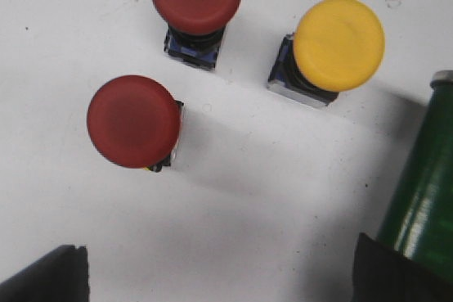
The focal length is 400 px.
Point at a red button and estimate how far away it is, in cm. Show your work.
Location: (133, 114)
Edge pixels: (87, 121), (180, 121)
Apparent size = 180 - 87 = 93 px
Actual size ≈ 3.8 cm
Distance = focal length × actual size / apparent size = 400 × 3.8 / 93 = 16.3 cm
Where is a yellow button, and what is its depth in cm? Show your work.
Location: (338, 48)
Edge pixels: (293, 45), (383, 45)
Apparent size = 383 - 293 = 90 px
Actual size ≈ 3.7 cm
Distance = focal length × actual size / apparent size = 400 × 3.7 / 90 = 16.4 cm
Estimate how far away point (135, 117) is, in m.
0.168
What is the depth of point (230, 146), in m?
0.243
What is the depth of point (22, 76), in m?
0.237
